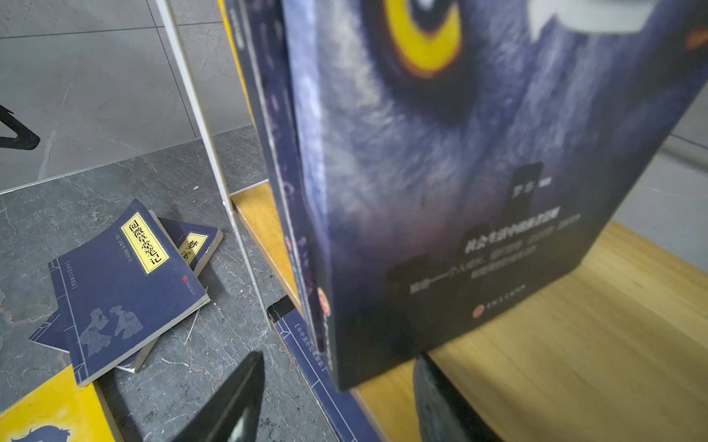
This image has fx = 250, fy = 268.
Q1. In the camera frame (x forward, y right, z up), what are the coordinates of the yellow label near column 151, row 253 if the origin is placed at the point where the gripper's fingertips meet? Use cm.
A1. (24.0, -24.9, 1.1)

